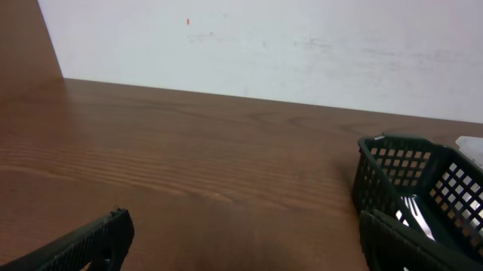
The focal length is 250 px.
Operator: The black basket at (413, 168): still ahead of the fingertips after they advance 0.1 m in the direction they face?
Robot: yes
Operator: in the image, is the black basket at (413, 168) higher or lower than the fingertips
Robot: higher
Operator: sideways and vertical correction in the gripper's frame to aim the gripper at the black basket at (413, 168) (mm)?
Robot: 234 mm right and 115 mm down
